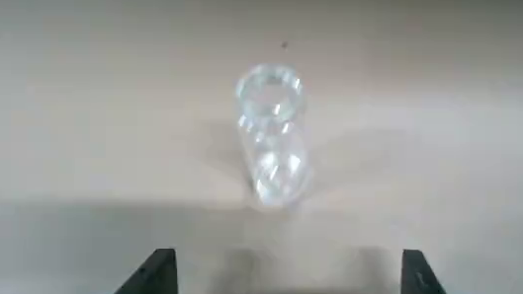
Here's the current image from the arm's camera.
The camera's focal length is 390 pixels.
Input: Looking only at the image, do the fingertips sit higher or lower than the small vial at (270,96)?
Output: lower
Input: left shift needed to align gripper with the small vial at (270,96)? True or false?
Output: true
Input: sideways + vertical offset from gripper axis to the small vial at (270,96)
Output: 14 mm to the left / 63 mm up
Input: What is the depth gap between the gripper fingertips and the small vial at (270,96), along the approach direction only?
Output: 45 mm
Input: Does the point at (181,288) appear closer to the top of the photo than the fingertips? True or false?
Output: false
